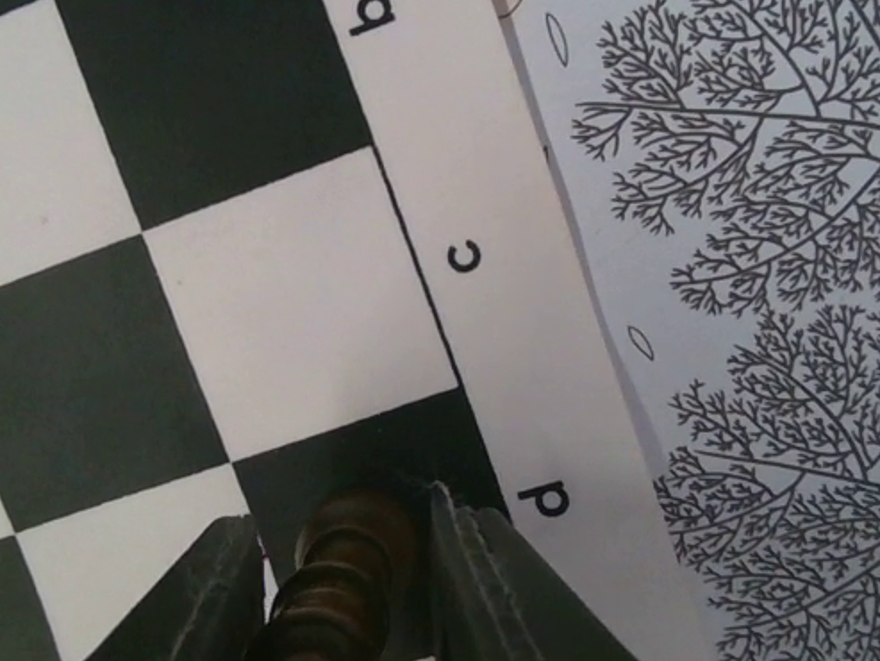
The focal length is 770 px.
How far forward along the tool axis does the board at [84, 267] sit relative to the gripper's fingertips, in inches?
1.3 in

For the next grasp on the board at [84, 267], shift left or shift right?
Left

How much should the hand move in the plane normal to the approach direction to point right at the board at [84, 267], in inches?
1.7 in left, then 1.0 in up

